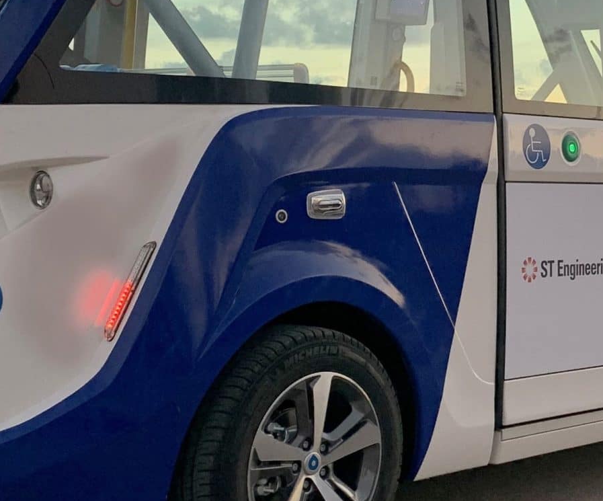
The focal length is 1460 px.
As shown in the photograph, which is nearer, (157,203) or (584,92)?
(157,203)

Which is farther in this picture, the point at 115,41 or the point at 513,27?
the point at 513,27

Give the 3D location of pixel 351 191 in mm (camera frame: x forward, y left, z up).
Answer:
(4536, -157, 182)

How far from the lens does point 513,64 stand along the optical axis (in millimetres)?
5211

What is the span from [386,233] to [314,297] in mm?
436

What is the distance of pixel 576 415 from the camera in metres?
5.52

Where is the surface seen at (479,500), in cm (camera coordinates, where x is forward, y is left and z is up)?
(575, -69, -97)

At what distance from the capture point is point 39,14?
12.8 ft

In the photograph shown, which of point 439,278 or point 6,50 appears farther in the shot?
point 439,278

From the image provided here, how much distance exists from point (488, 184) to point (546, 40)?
28.8 inches

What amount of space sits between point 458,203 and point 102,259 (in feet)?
4.80

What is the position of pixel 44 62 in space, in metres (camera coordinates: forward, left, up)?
(3.91, 0.70, 0.51)

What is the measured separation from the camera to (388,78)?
4.78 m

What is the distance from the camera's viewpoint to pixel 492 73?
5.12 meters

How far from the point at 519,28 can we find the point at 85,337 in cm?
217

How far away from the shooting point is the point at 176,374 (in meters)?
4.01

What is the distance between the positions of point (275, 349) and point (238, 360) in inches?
4.6

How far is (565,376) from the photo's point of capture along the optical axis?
5426mm

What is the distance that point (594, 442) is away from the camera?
6049 mm

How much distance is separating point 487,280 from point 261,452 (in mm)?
1178

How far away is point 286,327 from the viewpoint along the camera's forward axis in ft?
14.3
